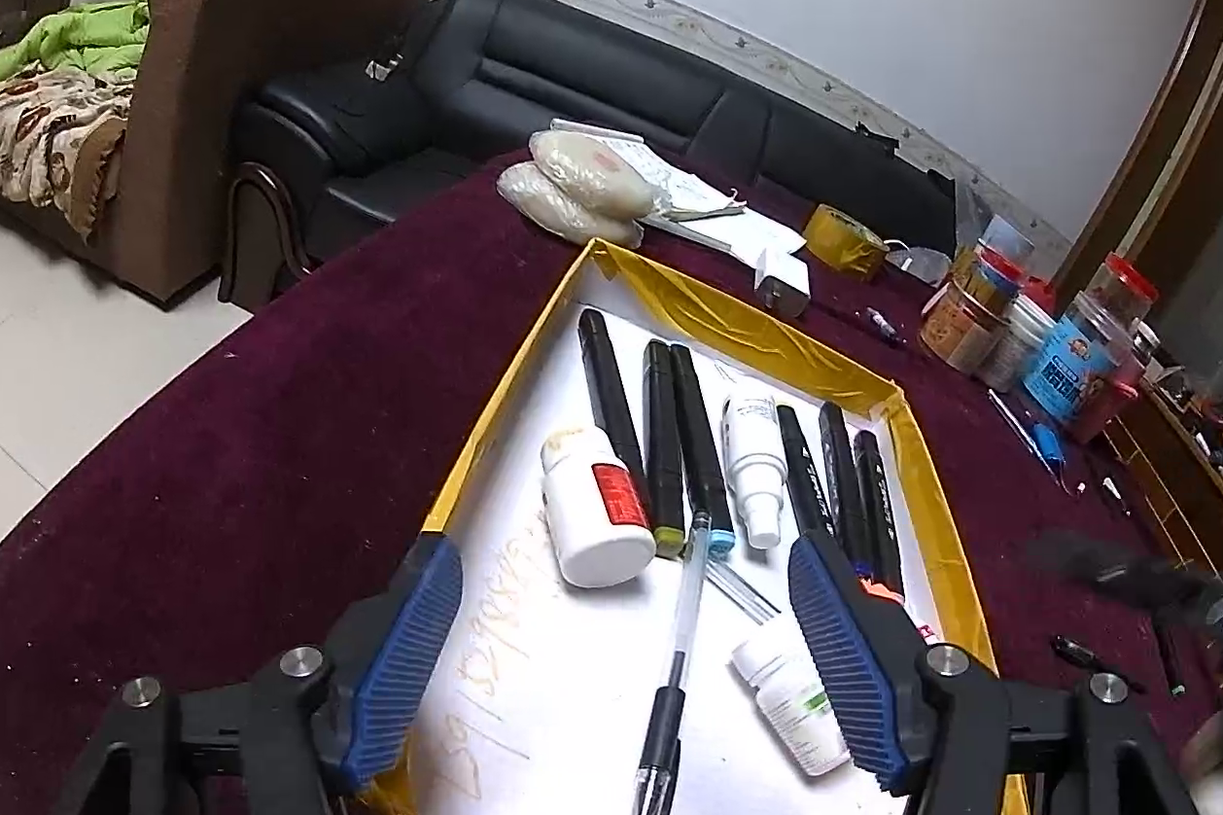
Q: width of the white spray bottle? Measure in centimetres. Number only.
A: 2.7
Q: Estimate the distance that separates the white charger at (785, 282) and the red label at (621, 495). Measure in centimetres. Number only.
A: 32.9
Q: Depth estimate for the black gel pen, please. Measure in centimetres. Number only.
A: 17.3
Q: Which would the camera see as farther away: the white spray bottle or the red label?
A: white spray bottle
